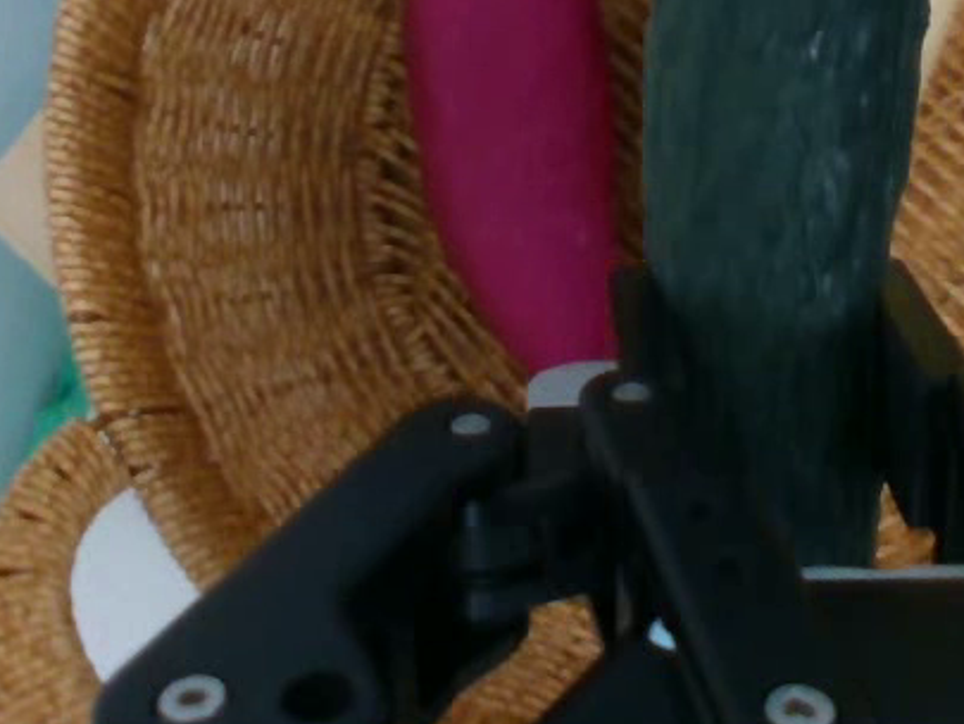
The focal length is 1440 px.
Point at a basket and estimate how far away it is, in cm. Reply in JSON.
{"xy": [220, 86], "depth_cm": 33.3}
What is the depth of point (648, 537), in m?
0.116
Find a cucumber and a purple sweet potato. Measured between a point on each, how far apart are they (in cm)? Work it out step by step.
Cucumber: pixel (796, 41), depth ≈ 16.4 cm
Purple sweet potato: pixel (510, 148), depth ≈ 30.5 cm
Gap in the image plane ≈ 3.6 cm
Depth gap = 30.5 − 16.4 = 14.1 cm
Total distance = √(gap in the image plane² + depth gap²) = √(3.6² + 14.1²) = 14.6 cm
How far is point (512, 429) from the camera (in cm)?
14.6
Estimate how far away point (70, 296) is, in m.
0.292
